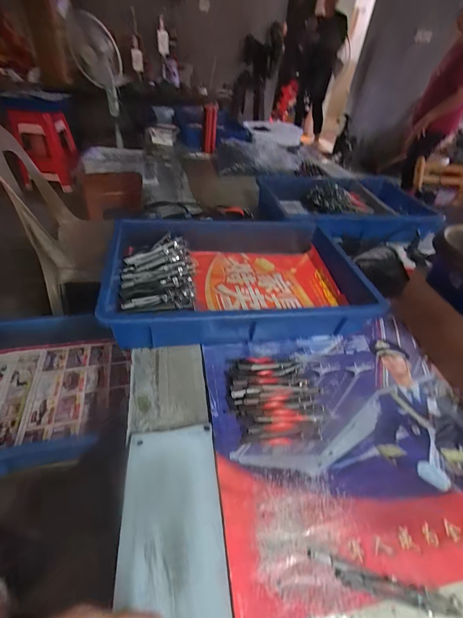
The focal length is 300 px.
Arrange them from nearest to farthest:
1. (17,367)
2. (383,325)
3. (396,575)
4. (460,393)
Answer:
(396,575) < (460,393) < (383,325) < (17,367)

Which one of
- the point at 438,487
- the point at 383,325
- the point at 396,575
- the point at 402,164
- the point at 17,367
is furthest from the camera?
the point at 402,164

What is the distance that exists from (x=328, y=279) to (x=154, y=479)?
479 mm

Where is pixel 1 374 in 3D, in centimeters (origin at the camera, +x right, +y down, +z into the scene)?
(-45.6, 13.0, 58.6)

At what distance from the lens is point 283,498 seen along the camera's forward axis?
0.310m

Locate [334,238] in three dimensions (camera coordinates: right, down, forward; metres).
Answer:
(0.250, -0.170, 0.719)

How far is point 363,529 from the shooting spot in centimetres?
30.0

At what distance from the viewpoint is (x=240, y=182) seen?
106.9 cm

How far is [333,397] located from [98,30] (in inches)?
107.48

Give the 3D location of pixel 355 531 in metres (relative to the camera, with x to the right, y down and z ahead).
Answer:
(0.125, 0.224, 0.298)

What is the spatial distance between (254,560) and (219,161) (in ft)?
4.048

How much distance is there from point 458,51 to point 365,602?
8.243ft

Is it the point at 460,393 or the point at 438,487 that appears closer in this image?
the point at 438,487

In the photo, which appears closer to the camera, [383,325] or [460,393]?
[460,393]

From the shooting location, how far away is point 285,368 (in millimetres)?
420

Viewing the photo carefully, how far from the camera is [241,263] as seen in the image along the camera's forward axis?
623 mm

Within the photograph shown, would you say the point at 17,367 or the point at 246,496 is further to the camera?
the point at 17,367

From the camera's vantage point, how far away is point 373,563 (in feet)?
0.916

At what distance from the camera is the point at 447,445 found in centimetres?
37.6

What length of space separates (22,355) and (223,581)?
1.932 feet

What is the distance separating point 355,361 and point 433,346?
15.1 centimetres

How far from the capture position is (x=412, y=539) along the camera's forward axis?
298 mm

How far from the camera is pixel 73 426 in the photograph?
1.704 ft
